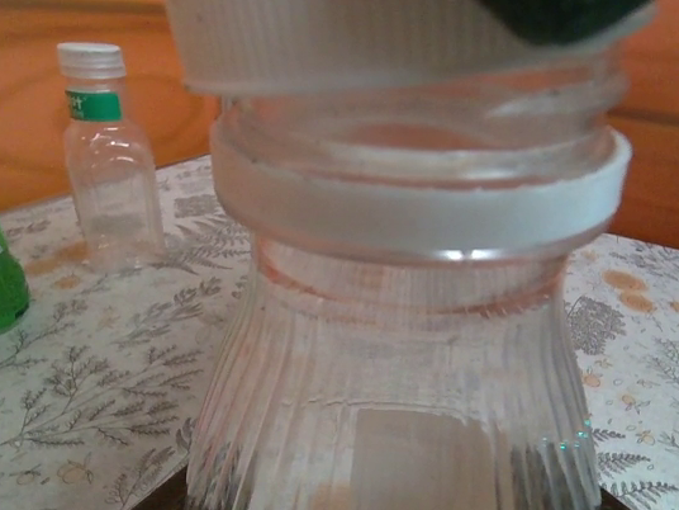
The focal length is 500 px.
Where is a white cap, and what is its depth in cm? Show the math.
Position in the image: (85, 61)
Opposite edges: (91, 43), (91, 79)
Size in pixels = 79 - 43 = 36 px
Real size: about 2.3 cm
Depth = focal length * real size / size in pixels = 500 * 2.3 / 36 = 31.9 cm
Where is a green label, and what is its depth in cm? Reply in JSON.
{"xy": [88, 105], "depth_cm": 33.9}
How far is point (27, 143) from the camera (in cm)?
52.4
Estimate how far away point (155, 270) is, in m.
0.403
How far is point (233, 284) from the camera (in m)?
0.394
